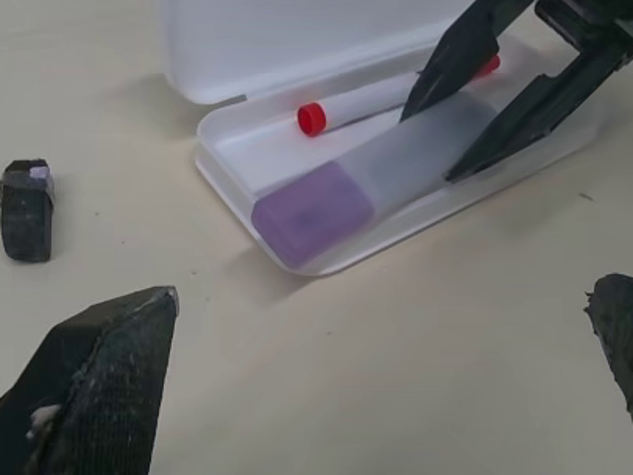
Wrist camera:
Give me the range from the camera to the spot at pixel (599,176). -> 30 cm
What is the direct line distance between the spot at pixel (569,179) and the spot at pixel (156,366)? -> 25 cm
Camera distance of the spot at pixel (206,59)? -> 26 cm
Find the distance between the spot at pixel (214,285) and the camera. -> 23 cm
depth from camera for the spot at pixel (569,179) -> 29 cm
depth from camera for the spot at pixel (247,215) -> 25 cm
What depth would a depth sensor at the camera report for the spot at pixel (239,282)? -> 23 cm
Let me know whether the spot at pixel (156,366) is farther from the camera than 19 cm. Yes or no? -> no
